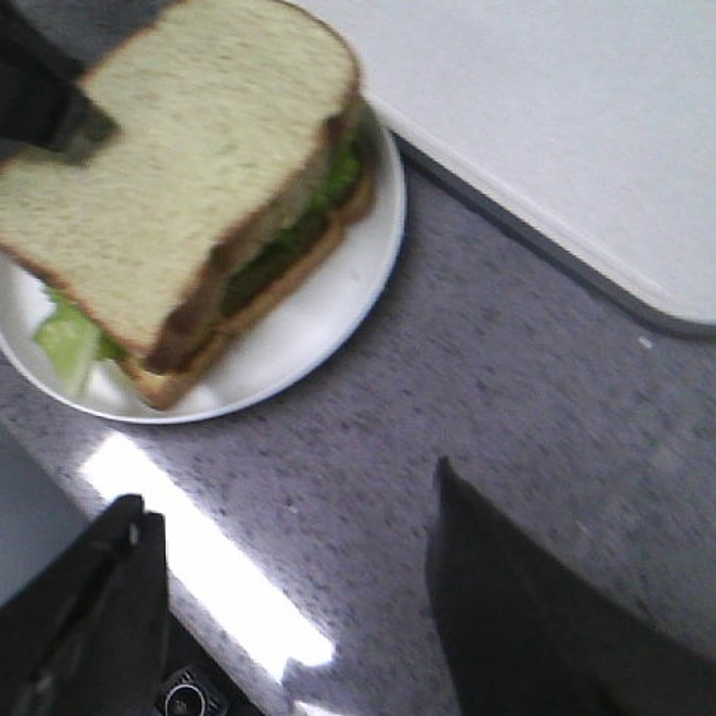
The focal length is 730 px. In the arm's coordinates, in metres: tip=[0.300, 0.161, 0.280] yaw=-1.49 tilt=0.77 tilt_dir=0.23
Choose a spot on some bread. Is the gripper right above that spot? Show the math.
Bread: pixel (231, 97)
Where the gripper would land: (361, 604)
Gap right in the image ≈ -0.034 m
Gap up in the image ≈ 0.175 m
Image right, in the arm's axes = (cos(yaw), sin(yaw)) = (cos(-1.49), sin(-1.49)) = (0.081, -0.997)
Image up, in the arm's axes = (-sin(yaw), cos(yaw)) = (0.997, 0.081)
Move = gap right × image right + gap up × image up = -0.034 × (0.081, -0.997) + 0.175 × (0.997, 0.081) = (0.172, 0.048) m
New position = tip + move = (0.300, 0.161) + (0.172, 0.048) = (0.472, 0.209) m
Length of the move = √(0.172² + 0.048²) = 0.179 m
Lined up (within 0.02 m)? 0.179 ≥ 0.02, so no
